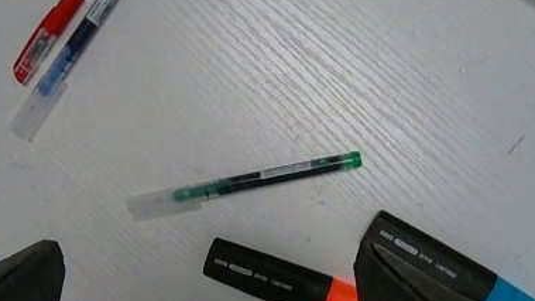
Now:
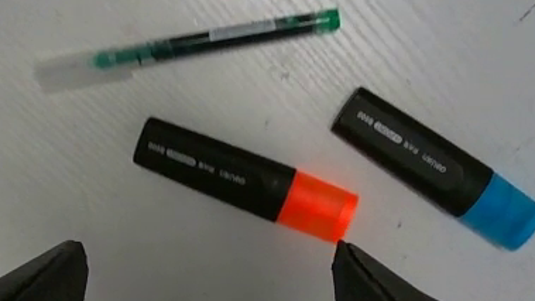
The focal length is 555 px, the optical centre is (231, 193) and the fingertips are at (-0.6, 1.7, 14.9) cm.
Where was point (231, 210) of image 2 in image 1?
out of view
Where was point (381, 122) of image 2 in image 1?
[400, 238]
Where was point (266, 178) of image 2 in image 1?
[308, 285]
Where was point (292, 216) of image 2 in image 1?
out of view
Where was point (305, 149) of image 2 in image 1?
[339, 261]
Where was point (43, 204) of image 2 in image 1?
out of view
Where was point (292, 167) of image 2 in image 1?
[330, 275]
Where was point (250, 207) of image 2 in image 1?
out of view
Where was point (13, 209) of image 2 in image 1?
out of view
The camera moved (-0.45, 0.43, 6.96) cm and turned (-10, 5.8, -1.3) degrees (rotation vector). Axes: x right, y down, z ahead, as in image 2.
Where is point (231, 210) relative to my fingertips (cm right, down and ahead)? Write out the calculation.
In image 1: out of view, so can't triangulate
Estimated depth: about 27.2 cm
Right of the camera = (x - centre x) * depth / focal length = (231 - 231) * 27.2 / 555 = 0.0 cm
Down from the camera = (y - centre y) * depth / focal length = (210 - 193) * 27.2 / 555 = 0.8 cm
From the fingertips = (right, down, depth) - fingertips = (0.0, 0.8, 27.2) - (-0.6, 1.7, 14.9) = (0.6, -0.9, 12.3) cm
Between the fingers? no
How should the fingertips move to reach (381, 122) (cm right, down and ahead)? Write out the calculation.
In image 1: (400, 238)
Lens distortion: small
Without the rotation = (400, 238) rotated by (10, -5.8, 1.3) degrees = (340, 144)
Disparity in x = 340 - 381 = -41 px
Pixels from centre = 340 - 231 = 109 px
Depth = (focal length * move right - pixels from centre * move ahead) / disparity = (555 * (-0.45) - 109 * 6.96) / (-41) = (-249.75 - 758.64) / (-41) = -1008.39 / (-41) = 24.6 cm
Right of the camera = (x - centre x) * depth / focal length = (381 - 231) * 24.6 / 555 = 6.6 cm
Down from the camera = (y - centre y) * depth / focal length = (122 - 193) * 24.6 / 555 = -3.1 cm
From the fingertips = (right, down, depth) - fingertips = (6.6, -3.1, 24.6) - (-0.6, 1.7, 14.9) = (7.2, -4.8, 9.7) cm
Between the fingers? no
